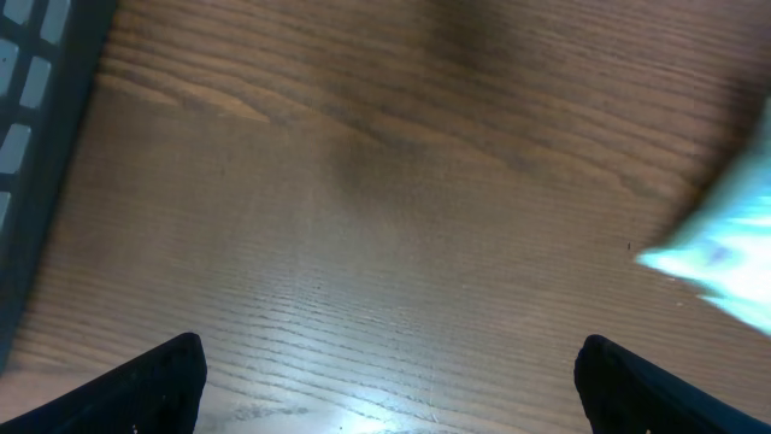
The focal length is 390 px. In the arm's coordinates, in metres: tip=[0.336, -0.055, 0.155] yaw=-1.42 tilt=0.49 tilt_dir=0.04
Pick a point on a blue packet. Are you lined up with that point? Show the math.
Blue packet: at (713, 253)
Going straight down, the gripper lands at: (371, 276)
Gap right in the image ≈ 0.240 m
Gap up in the image ≈ 0.018 m
Image right, in the arm's axes = (cos(yaw), sin(yaw)) = (cos(-1.42), sin(-1.42)) = (0.150, -0.989)
Image up, in the arm's axes = (-sin(yaw), cos(yaw)) = (0.989, 0.150)
Move = gap right × image right + gap up × image up = 0.240 × (0.150, -0.989) + 0.018 × (0.989, 0.150) = (0.054, -0.235) m
New position = tip + move = (0.336, -0.055) + (0.054, -0.235) = (0.390, -0.290) m
Distance to move = √(0.054² + (-0.235)²) = 0.241 m
Lined up (within 0.02 m)? 0.241 ≥ 0.02, so no
